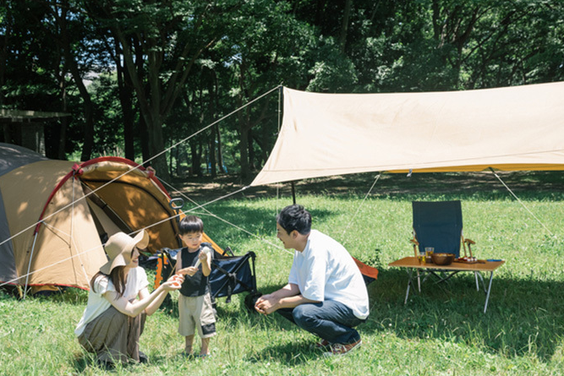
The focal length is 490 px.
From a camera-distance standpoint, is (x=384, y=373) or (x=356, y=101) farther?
(x=356, y=101)

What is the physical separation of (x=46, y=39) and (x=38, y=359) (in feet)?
57.6

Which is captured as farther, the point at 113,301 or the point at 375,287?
the point at 375,287

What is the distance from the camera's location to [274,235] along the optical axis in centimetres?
838

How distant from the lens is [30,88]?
17383mm

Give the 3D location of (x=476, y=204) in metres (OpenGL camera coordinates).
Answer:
(4.47, -0.39, -11.30)

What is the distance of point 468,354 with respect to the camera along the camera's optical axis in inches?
134

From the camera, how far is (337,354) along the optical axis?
3.37 meters

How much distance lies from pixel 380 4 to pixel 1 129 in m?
16.4

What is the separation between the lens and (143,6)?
1127 centimetres

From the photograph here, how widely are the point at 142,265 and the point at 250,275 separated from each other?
5.23 feet

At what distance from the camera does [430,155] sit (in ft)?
14.5

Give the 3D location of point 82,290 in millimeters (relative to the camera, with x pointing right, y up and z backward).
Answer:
(-2186, -1121, -5377)

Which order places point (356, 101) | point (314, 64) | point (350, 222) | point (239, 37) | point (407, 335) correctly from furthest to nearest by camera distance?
point (314, 64) → point (239, 37) → point (350, 222) → point (356, 101) → point (407, 335)

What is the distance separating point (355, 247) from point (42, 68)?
56.5 feet

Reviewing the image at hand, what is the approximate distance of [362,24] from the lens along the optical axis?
62.0ft

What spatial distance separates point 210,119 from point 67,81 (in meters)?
6.88

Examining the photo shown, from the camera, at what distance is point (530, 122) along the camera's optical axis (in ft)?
14.9

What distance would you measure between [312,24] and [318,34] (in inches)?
101

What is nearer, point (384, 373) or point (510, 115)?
point (384, 373)

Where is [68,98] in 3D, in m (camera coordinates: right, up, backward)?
(-9.16, 3.84, -21.01)

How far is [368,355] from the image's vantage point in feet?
11.2

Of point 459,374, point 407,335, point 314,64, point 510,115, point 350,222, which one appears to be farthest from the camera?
point 314,64
